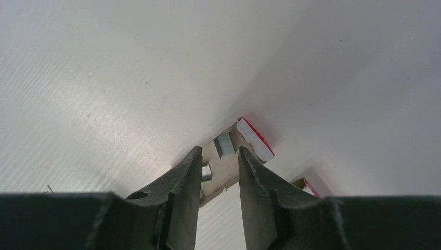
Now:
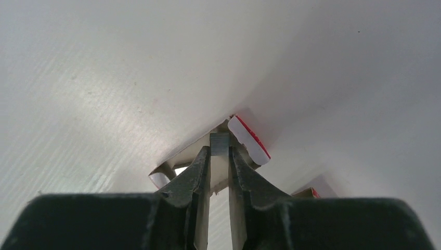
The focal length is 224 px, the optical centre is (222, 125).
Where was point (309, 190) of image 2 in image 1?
[302, 180]
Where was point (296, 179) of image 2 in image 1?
[290, 170]
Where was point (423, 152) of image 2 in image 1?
[397, 145]
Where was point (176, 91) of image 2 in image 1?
[184, 90]
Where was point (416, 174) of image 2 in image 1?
[393, 164]
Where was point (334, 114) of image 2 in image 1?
[323, 111]
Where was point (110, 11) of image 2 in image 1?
[127, 17]
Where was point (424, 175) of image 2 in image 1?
[399, 165]
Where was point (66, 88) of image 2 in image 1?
[81, 86]
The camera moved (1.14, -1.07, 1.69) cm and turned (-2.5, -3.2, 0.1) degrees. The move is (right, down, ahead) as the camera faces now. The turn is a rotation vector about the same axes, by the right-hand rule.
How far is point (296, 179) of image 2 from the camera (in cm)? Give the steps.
In image 1: (290, 170)
Lens distortion: small
Corrected for the turn = (290, 170) rotated by (2.5, 3.2, -0.1) degrees = (303, 161)
Disparity in y = 161 − 179 = -18 px
Pixels from centre = 161 − 125 = 36 px
Depth = (focal length × move down − pixels from centre × move ahead) / disparity = (224 × (-1.07) − 36 × 1.69) / (-18) = (-239.68 − 60.84) / (-18) = -300.52 / (-18) = 16.7 cm
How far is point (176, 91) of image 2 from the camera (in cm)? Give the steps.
In image 1: (184, 90)
Lens distortion: small
Corrected for the turn = (184, 90) rotated by (2.5, 3.2, -0.1) degrees = (196, 80)
Disparity in x = 196 − 176 = 20 px
Pixels from centre = 196 − 222 = -26 px
Depth = (focal length × move right − pixels from centre × move ahead) / disparity = (224 × 1.14 − (-26) × 1.69) / 20 = (255.36 − (-43.94)) / 20 = 299.3 / 20 = 15.0 cm
